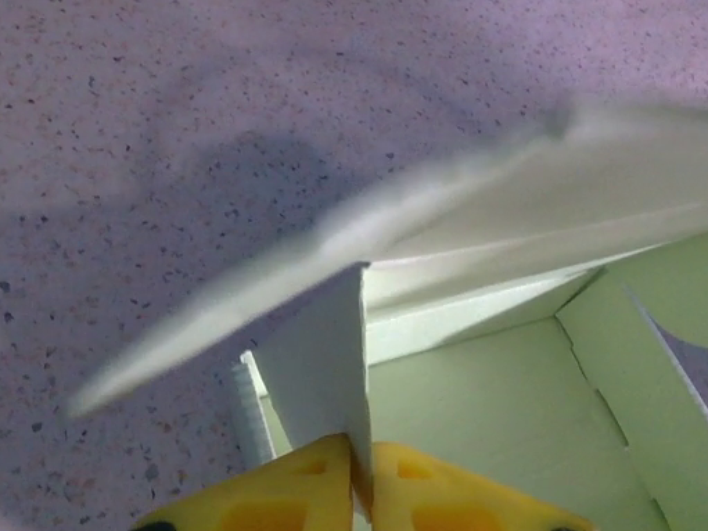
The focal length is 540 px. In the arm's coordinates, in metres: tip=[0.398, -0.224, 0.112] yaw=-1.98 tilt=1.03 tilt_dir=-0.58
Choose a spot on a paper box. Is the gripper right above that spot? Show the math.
Paper box: pixel (495, 343)
Where the gripper would land: (280, 526)
Error right in the picture ≈ 0.084 m
Error up in the picture ≈ 0.073 m
Picture right, in the arm's axes = (cos(yaw), sin(yaw)) = (cos(-1.98), sin(-1.98)) = (-0.398, -0.917)
Picture up, in the arm's axes = (-sin(yaw), cos(yaw)) = (0.917, -0.398)
Move = error right × picture right + error up × picture up = 0.084 × (-0.398, -0.917) + 0.073 × (0.917, -0.398) = (0.034, -0.106) m
Target = tip + move = (0.398, -0.224) + (0.034, -0.106) = (0.432, -0.330) m
Distance to move = √(0.034² + (-0.106)²) = 0.111 m
Lined up (within 0.02 m)? 0.111 ≥ 0.02, so no
